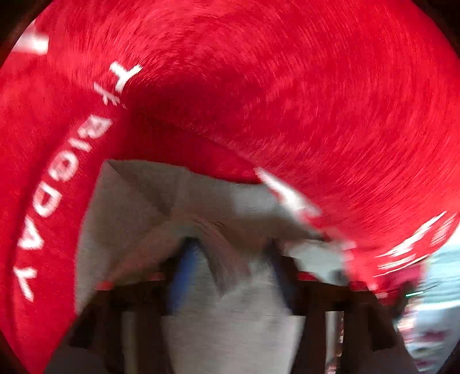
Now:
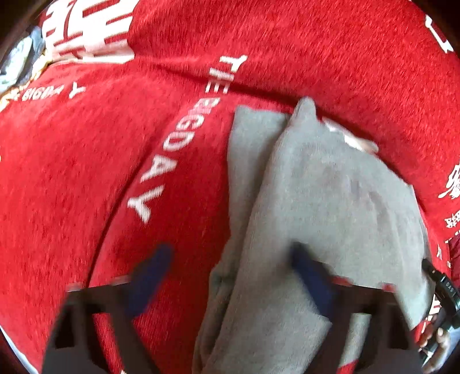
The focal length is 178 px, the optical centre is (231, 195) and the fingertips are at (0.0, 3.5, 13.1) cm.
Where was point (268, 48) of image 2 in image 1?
[174, 56]
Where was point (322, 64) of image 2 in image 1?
[264, 107]
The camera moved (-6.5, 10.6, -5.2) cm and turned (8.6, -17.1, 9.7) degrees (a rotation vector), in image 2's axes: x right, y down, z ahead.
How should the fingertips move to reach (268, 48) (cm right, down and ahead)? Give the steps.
In image 1: (174, 56)
Lens distortion: too large to triangulate
Depth ≈ 15.4 cm
Right of the camera ≈ 4.4 cm
Down from the camera ≈ -17.5 cm
From the fingertips = (right, down, depth) - fingertips = (4.4, -17.5, 15.4) - (0.0, 3.5, 13.1) = (4.4, -21.0, 2.3) cm
Between the fingers? no
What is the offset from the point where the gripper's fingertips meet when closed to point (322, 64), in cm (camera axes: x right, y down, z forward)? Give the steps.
In image 1: (264, 107)
Lens distortion: too large to triangulate
Depth ≈ 14.6 cm
Right of the camera ≈ 10.8 cm
Down from the camera ≈ -15.5 cm
From the fingertips = (right, down, depth) - fingertips = (10.8, -15.5, 14.6) - (0.0, 3.5, 13.1) = (10.8, -19.0, 1.5) cm
Between the fingers? no
